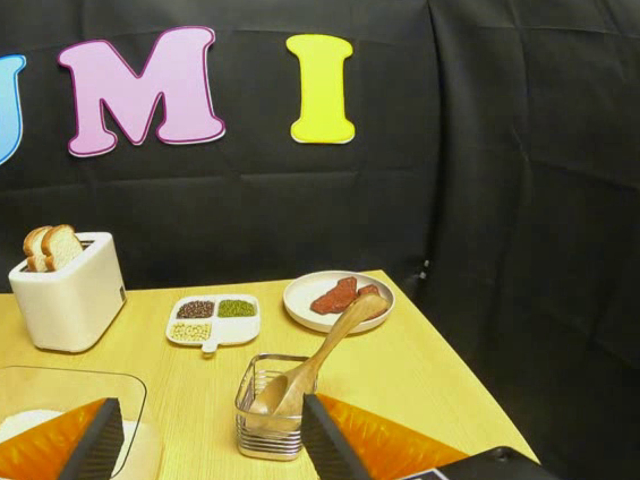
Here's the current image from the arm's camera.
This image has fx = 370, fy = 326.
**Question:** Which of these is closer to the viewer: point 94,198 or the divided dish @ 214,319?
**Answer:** divided dish @ 214,319

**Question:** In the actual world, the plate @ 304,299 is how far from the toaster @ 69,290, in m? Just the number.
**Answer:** 0.415

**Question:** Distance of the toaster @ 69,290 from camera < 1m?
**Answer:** Yes

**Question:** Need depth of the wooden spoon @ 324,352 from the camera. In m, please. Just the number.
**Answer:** 0.388

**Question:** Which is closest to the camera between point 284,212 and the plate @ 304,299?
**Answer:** plate @ 304,299

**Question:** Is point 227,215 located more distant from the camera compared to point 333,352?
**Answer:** Yes

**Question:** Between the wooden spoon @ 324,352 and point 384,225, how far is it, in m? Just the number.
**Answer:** 0.640

